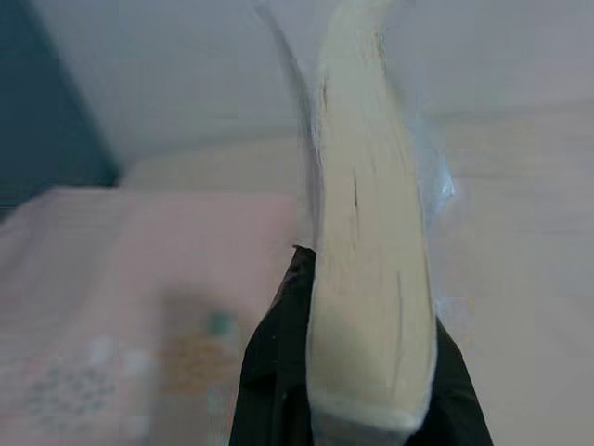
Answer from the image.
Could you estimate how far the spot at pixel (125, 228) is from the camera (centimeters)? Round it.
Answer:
Depth: 46 centimeters.
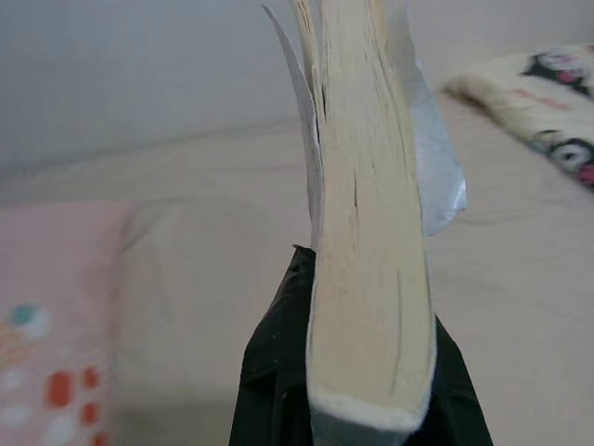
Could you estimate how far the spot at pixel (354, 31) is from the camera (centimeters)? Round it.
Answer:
Depth: 11 centimeters.
